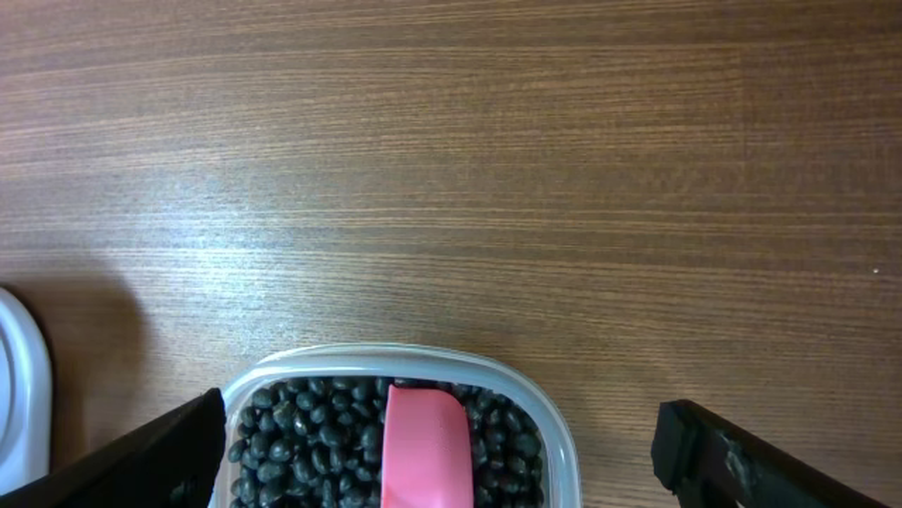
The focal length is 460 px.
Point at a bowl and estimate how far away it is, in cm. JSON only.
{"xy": [399, 360], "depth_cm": 18.8}
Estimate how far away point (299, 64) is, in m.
0.29
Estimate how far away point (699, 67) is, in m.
0.24
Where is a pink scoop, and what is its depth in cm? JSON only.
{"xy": [427, 467], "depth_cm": 17.8}
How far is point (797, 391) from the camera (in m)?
0.22
